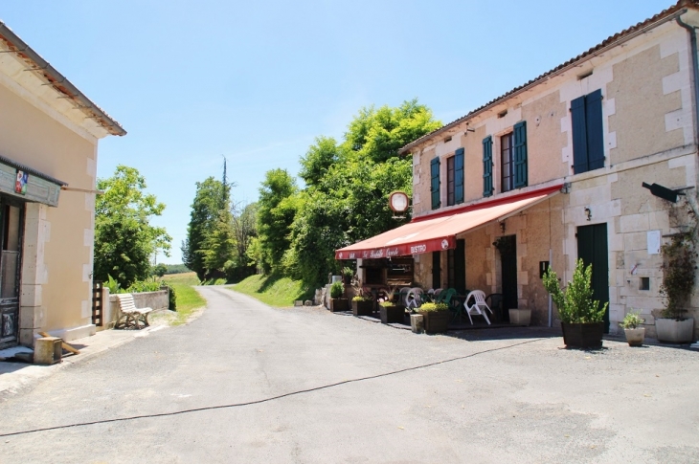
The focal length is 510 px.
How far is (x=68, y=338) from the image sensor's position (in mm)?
8898

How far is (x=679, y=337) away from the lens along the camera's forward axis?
26.8ft

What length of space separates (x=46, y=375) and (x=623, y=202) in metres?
9.79

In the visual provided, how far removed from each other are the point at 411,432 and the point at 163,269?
33.6 m

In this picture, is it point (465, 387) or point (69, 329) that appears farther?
point (69, 329)

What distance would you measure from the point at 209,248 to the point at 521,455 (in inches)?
2347

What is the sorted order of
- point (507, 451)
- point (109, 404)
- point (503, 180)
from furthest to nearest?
point (503, 180)
point (109, 404)
point (507, 451)

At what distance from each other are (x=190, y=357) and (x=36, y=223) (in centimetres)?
323

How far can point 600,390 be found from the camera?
5387 millimetres

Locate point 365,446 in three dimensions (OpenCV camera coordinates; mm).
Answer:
(120, 1628, 3865)

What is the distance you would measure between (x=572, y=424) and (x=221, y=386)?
3.76 meters

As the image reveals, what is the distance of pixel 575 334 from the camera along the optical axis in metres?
8.02

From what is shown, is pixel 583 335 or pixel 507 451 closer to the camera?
pixel 507 451

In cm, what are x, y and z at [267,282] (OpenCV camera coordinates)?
(-585, 363, 3641)

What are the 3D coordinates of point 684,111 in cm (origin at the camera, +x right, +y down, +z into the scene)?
(558, -201, 849)

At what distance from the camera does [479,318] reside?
13.2m

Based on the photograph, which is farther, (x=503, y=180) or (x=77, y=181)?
(x=503, y=180)

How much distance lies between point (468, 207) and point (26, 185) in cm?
1075

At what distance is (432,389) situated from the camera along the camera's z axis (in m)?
5.69

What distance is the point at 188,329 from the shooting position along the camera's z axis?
1232 centimetres

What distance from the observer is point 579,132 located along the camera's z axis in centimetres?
1071

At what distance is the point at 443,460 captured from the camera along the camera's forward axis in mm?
3576

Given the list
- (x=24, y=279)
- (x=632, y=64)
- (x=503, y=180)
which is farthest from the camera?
(x=503, y=180)
